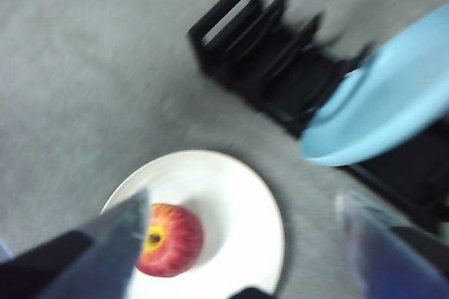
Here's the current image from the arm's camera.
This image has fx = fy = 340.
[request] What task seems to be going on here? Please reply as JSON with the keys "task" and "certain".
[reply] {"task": "probably moving an item of food onto or off a dish", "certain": false}
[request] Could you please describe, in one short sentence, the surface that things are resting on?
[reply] Things are resting on a plain, mottled grey surface.
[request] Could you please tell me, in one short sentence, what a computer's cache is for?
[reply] A cache keeps frequently used data close at hand so that it can be accessed more quickly.
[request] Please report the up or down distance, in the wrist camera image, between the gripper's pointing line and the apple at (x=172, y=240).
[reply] 0.134 metres down
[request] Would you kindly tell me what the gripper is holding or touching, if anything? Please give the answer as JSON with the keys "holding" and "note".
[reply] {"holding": null, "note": "The blurry fingers are spread apart with nothing clearly held between them; contact with anything nearby can't be confirmed."}
